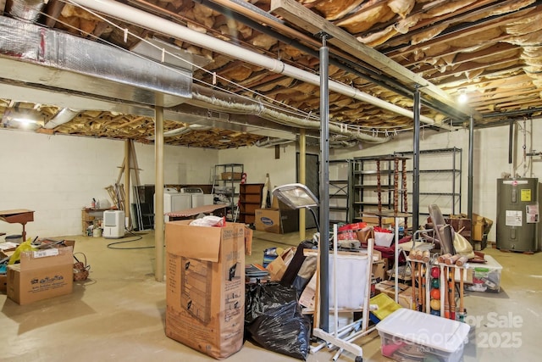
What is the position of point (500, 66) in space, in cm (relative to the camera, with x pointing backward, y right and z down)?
(-342, 253, -126)

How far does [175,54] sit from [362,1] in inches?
64.0

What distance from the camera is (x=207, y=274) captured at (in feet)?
6.88

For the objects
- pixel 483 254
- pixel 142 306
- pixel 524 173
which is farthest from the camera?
pixel 524 173

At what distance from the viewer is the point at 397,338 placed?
6.70 feet

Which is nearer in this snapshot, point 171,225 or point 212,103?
point 171,225

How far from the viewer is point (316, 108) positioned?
5098 mm

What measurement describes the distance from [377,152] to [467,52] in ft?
13.9

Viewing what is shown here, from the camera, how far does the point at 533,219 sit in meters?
5.12

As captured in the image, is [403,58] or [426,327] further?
[403,58]

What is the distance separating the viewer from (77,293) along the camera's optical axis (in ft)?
11.0

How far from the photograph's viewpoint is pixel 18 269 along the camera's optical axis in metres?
3.08

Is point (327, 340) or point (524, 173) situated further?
point (524, 173)

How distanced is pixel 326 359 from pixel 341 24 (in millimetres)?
2411

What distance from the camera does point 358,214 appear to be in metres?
7.26

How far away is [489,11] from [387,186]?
4.91 metres

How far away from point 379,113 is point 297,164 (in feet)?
9.05

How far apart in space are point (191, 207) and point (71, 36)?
18.6ft

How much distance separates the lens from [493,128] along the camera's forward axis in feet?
19.1

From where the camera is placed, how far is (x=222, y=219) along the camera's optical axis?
2242mm

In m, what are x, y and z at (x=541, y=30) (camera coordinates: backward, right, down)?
(-2.55, 2.22, -1.23)

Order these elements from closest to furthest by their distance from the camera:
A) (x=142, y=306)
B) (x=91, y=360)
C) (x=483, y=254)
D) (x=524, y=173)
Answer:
1. (x=91, y=360)
2. (x=142, y=306)
3. (x=483, y=254)
4. (x=524, y=173)

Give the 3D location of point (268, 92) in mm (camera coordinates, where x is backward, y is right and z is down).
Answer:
(-4242, -40, -1199)
